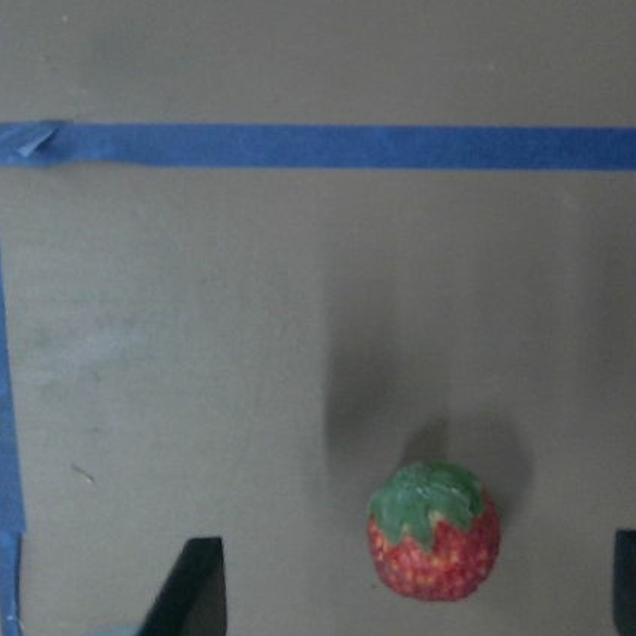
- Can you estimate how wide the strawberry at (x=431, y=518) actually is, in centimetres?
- 3.0 cm
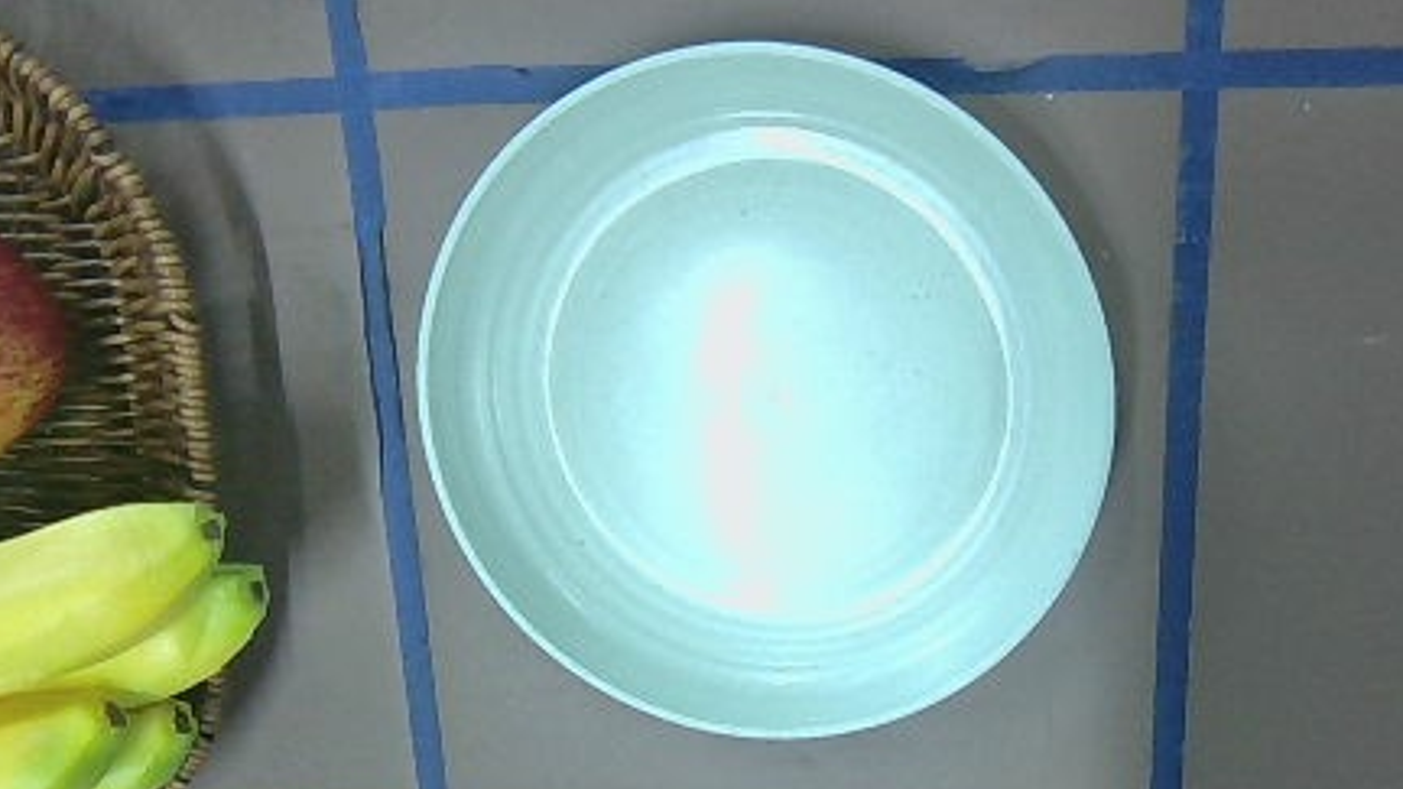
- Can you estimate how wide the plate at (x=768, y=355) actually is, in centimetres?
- 19.6 cm
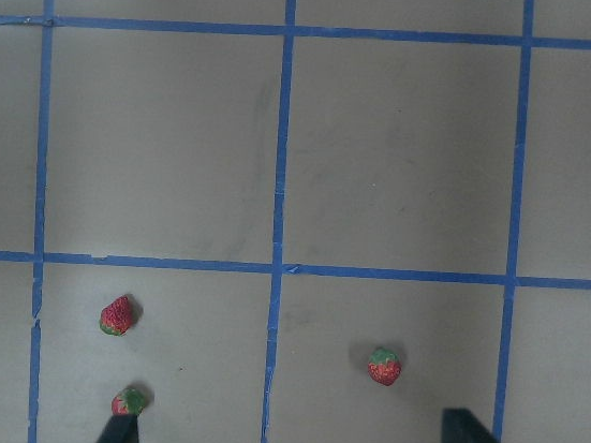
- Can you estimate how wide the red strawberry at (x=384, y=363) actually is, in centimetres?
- 3.1 cm
